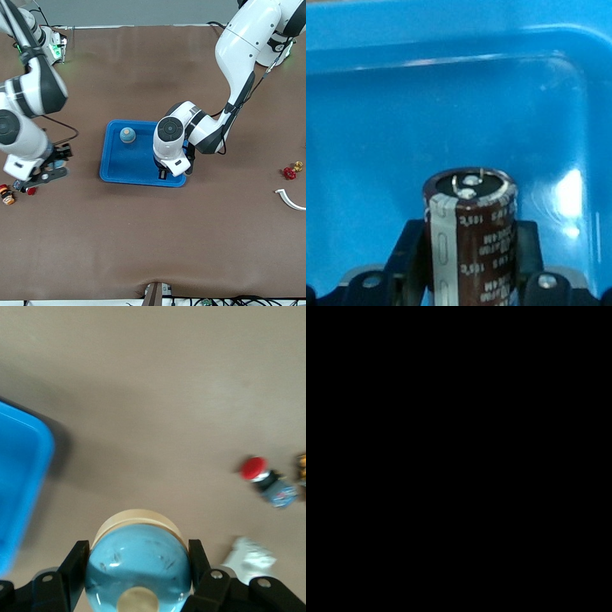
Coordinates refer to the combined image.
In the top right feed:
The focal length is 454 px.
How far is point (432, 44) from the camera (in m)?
0.141
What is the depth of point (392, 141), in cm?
17.3
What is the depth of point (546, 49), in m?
0.162
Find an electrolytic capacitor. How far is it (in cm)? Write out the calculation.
Position in the image: (470, 256)
Edge pixels: (429, 252), (515, 251)
Size in pixels = √((515 − 429)² + (252 − 251)²) = 86 px
Real size ≈ 2.7 cm
Depth = focal length × real size / size in pixels = 454 × 2.7 / 86 = 14.3 cm
